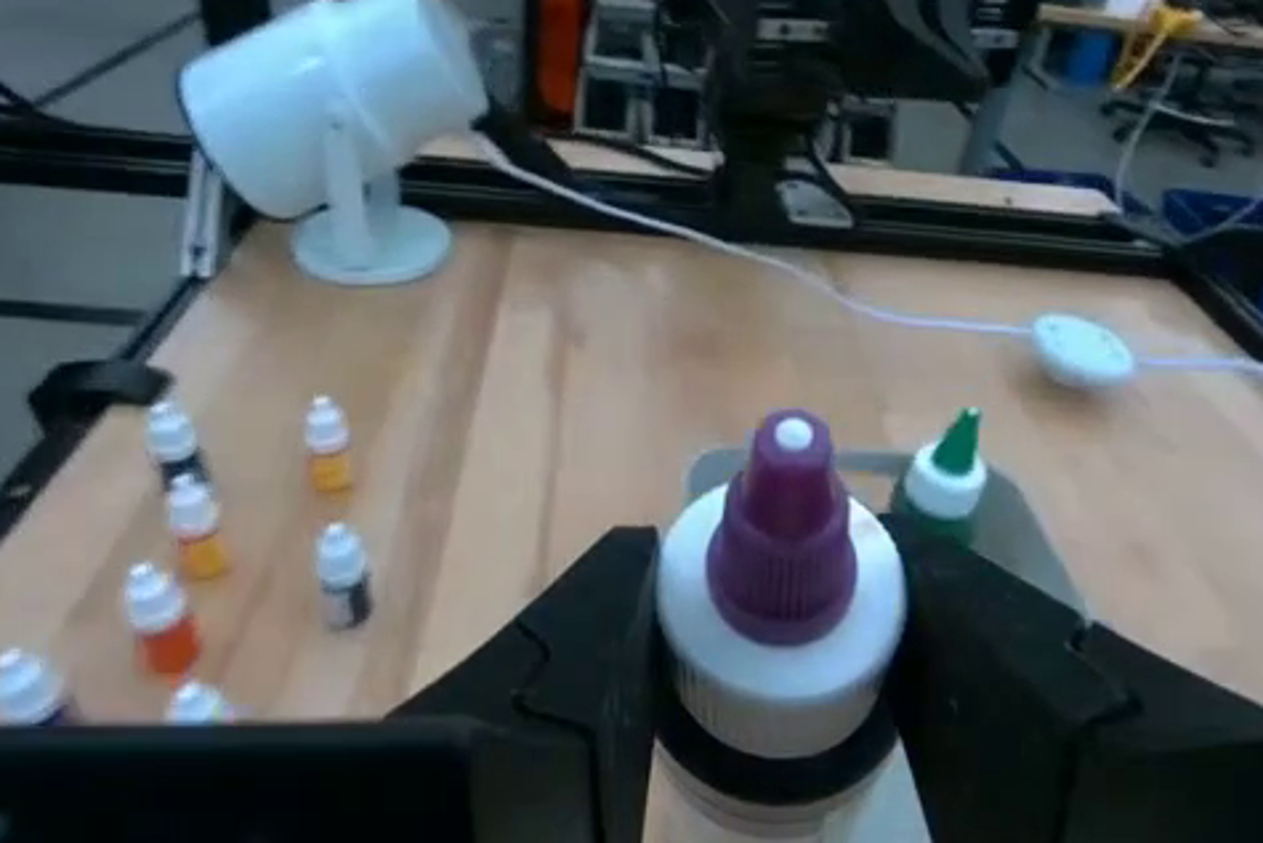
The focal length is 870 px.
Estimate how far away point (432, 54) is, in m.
0.494
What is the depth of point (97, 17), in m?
2.960
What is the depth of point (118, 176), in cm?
62.1
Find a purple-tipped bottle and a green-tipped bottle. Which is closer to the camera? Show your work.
Purple-tipped bottle: at (783, 565), depth ≈ 8.1 cm
Green-tipped bottle: at (937, 493), depth ≈ 31.9 cm
Depths: 8.1 < 31.9
Answer: purple-tipped bottle
